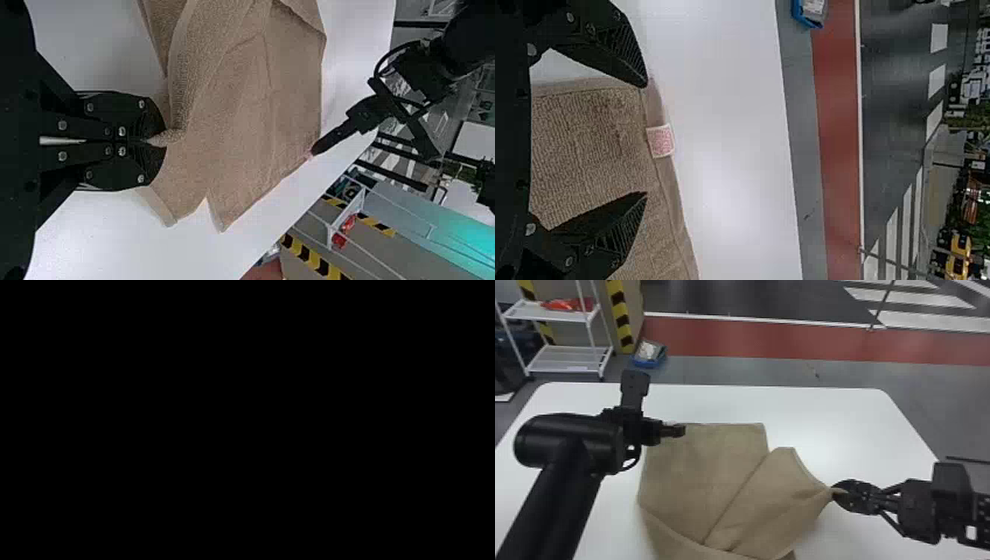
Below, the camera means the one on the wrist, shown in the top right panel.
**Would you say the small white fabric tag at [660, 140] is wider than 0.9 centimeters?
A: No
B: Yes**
B

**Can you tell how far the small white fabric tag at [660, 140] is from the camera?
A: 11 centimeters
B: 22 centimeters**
B

